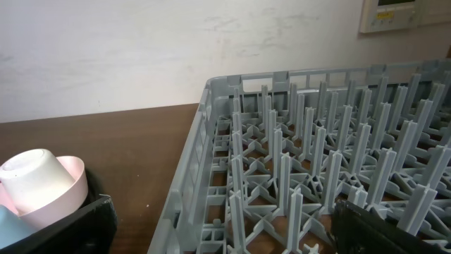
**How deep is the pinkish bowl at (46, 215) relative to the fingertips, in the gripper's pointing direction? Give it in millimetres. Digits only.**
148

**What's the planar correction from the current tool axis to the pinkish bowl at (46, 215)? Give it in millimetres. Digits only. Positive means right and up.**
(-233, -158)

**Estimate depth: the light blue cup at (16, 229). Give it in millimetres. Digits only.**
230

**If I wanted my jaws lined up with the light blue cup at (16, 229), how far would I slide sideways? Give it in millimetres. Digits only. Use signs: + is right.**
-210

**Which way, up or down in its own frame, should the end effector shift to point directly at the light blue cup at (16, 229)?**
down

